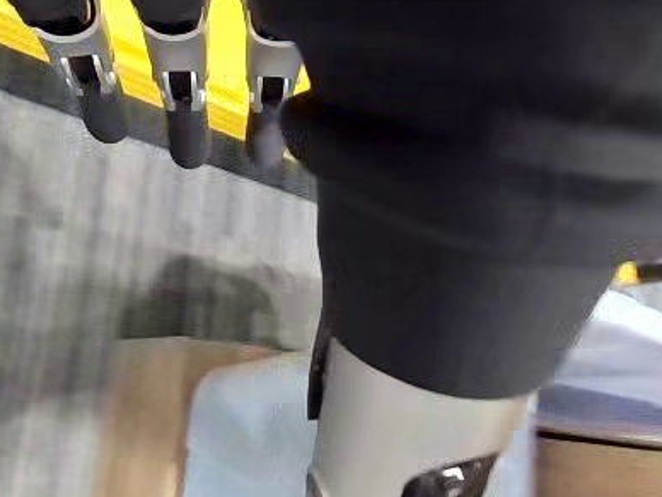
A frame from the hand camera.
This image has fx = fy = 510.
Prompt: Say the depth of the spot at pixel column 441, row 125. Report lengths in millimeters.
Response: 58 millimeters

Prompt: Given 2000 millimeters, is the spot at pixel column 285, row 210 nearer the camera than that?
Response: yes

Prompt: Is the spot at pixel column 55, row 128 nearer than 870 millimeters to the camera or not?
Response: yes

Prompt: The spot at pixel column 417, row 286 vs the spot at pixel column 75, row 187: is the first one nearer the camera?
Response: yes

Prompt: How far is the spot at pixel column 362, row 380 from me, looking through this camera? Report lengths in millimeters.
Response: 90 millimeters

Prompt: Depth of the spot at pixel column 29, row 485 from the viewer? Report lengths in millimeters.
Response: 506 millimeters

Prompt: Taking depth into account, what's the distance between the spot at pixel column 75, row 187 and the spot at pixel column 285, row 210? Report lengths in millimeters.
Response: 287 millimeters

